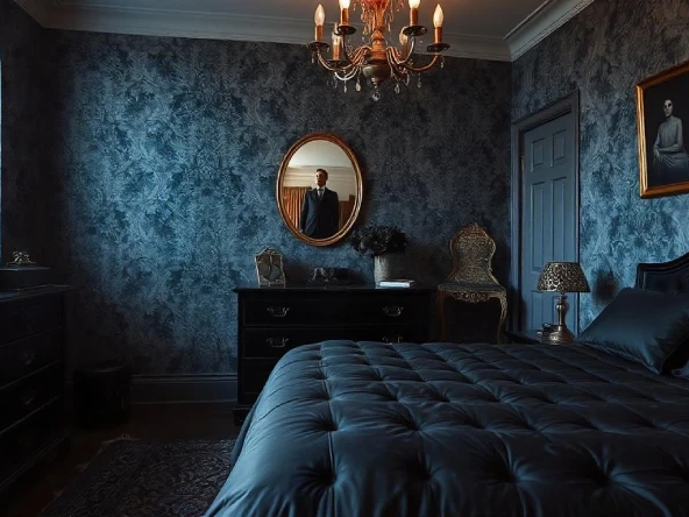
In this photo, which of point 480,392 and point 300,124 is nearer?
point 480,392

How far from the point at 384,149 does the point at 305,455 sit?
3255 mm

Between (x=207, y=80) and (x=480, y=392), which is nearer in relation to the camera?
(x=480, y=392)

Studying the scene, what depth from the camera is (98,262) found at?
150 inches

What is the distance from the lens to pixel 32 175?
352 centimetres

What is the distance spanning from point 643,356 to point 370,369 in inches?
43.3

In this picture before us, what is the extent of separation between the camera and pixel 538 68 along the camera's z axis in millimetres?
3968

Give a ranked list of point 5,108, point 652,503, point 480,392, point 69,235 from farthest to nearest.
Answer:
1. point 69,235
2. point 5,108
3. point 480,392
4. point 652,503

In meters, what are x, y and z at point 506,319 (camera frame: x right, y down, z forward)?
(1.28, 0.48, 4.28)

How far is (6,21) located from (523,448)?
12.0 ft

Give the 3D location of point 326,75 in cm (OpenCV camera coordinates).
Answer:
(-14, -138, 404)

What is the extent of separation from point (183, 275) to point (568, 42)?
308 centimetres

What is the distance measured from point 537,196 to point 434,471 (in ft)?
10.8

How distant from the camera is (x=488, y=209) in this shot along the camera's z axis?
4294 mm

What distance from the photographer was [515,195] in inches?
167

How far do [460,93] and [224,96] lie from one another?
1819mm

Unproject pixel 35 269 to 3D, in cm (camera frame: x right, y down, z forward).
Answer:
(-158, 6, 271)

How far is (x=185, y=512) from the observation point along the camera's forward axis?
90.0 inches

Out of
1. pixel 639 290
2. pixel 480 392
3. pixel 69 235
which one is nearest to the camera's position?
pixel 480 392

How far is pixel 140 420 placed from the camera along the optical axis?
3492 mm

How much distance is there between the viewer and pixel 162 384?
3.87 meters

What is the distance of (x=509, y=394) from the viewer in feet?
5.41
